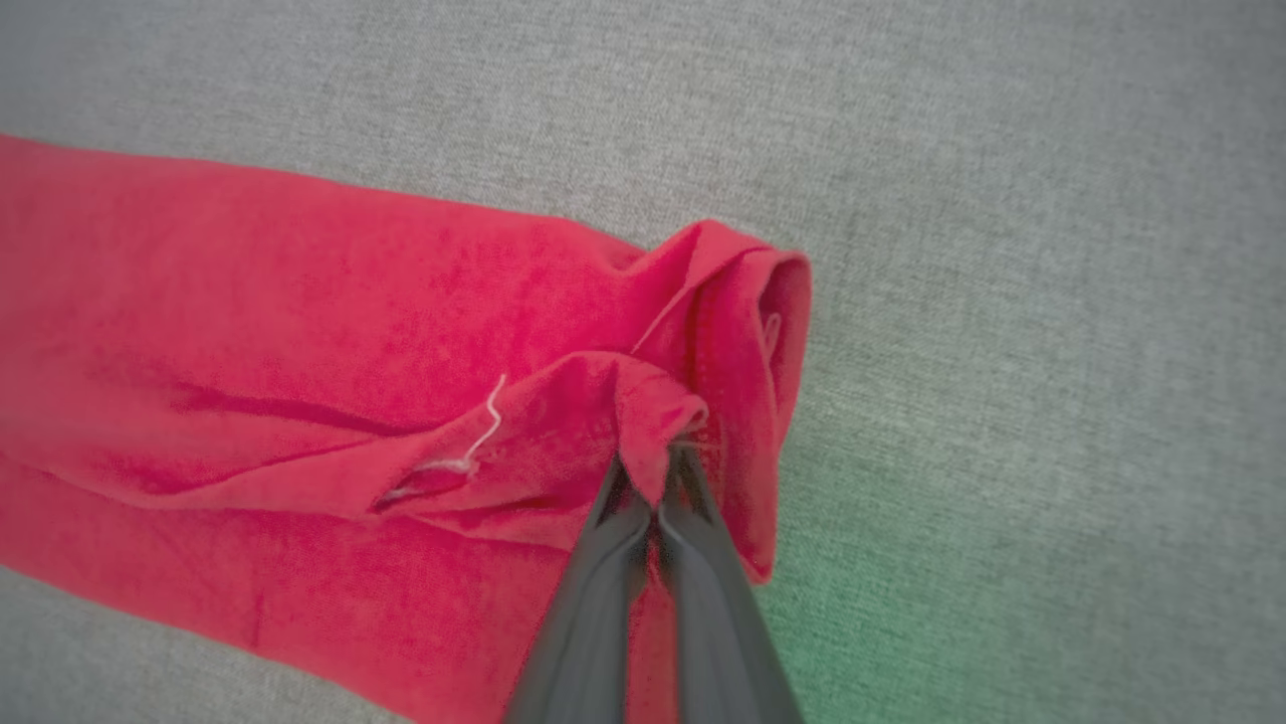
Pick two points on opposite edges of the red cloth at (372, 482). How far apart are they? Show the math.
True span ≈ 12.1 cm
Edges: (349, 686), (407, 195)
Span in pixels = √((407 - 349)² + (686 - 195)²) = 494 px
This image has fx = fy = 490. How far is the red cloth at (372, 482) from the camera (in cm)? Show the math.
Distance = focal length × true span / span in pixels = 490 × 12.1 / 494 = 12.0 cm
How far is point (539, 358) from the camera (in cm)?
11.4
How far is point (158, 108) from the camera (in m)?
0.15
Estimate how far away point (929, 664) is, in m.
0.10
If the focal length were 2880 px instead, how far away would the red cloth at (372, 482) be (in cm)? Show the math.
Distance = focal length × true span / span in pixels = 2880 × 12.1 / 494 = 70.5 cm
